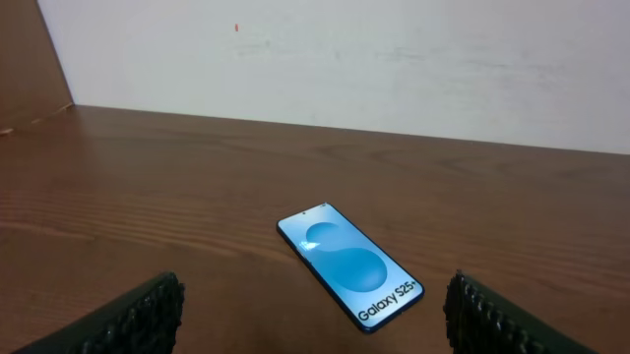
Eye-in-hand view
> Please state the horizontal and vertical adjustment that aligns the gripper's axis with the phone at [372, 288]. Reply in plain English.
Move the gripper 5.0cm right and 14.3cm down.
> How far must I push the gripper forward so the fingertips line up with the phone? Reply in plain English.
Close to 14.3cm.
